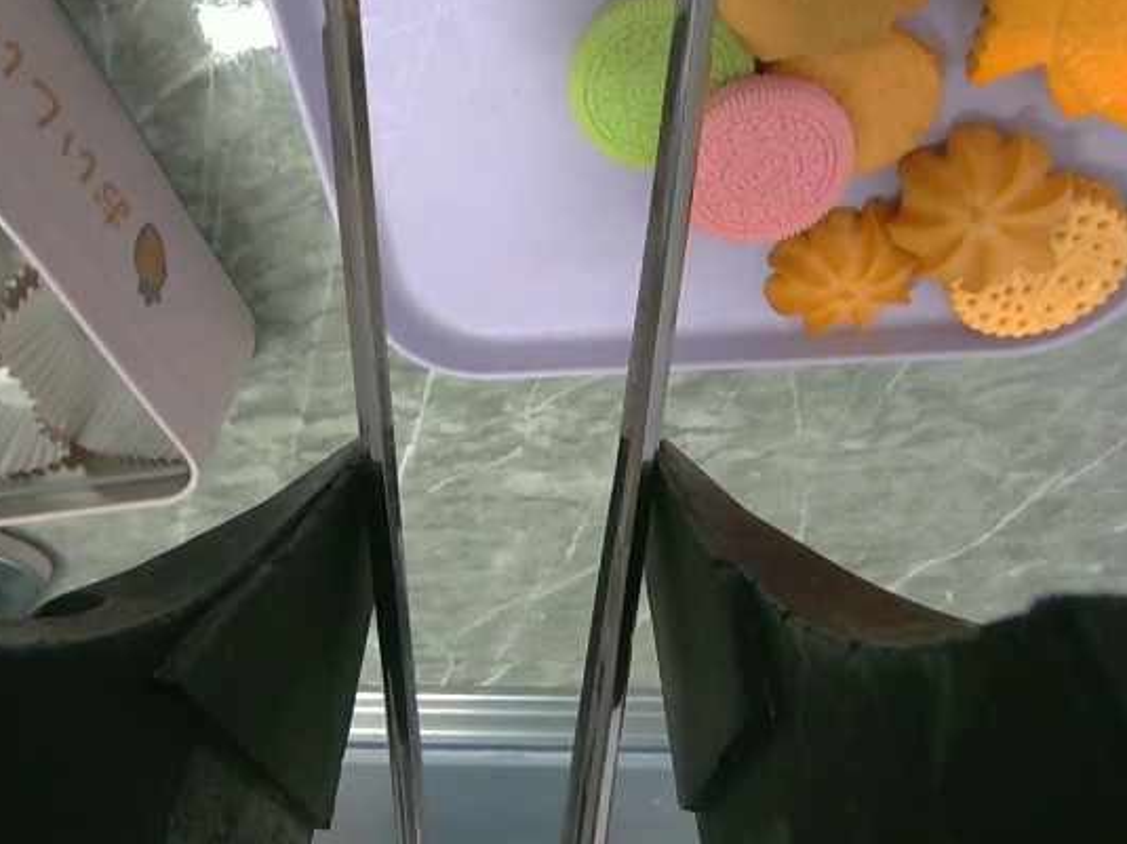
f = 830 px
How wide should I open the fingers to get around the orange cookie at [980, 209] (m)?
Answer:
Roughly 0.038 meters.
Measure how far the pink disc at [780, 148] and the orange cookie at [980, 209] are from each other. I need it in m.
Answer:
0.053 meters
